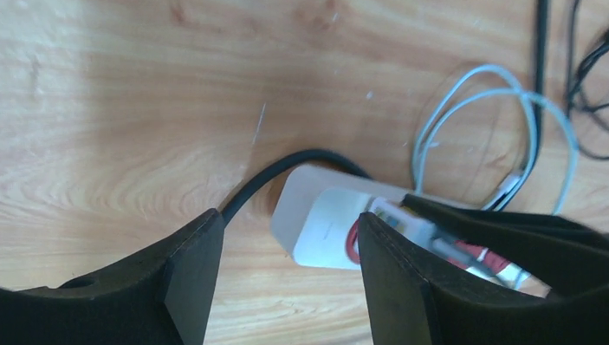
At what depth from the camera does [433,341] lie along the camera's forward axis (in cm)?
7.0

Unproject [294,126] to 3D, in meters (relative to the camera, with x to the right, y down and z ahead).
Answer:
(-0.006, -0.026, 0.213)

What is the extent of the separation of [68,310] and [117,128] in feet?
0.47

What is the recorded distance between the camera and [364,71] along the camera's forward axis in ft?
0.72

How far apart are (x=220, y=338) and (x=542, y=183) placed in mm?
308

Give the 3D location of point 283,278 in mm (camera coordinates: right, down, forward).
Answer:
(-14, 71, 250)

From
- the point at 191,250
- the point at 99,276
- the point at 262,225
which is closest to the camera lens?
the point at 99,276

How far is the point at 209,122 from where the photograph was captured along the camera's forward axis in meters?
0.19

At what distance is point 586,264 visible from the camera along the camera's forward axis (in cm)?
12.1

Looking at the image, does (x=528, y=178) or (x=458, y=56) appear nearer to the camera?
(x=458, y=56)

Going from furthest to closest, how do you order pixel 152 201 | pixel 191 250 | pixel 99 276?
pixel 152 201
pixel 191 250
pixel 99 276

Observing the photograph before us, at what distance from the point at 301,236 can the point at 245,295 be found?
3.26 inches

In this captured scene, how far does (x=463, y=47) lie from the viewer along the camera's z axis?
0.810 ft

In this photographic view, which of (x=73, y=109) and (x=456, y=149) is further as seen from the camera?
(x=456, y=149)

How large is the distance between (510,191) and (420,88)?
14.2cm

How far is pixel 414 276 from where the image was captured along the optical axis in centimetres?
8.3

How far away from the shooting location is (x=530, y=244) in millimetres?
139

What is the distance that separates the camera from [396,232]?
0.12m

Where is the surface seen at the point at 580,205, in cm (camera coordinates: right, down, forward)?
(28.6, 3.4, 39.3)

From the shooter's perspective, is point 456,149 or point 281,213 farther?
point 456,149

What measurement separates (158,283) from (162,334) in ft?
0.04

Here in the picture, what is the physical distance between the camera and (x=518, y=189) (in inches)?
12.60

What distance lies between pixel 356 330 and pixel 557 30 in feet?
0.91
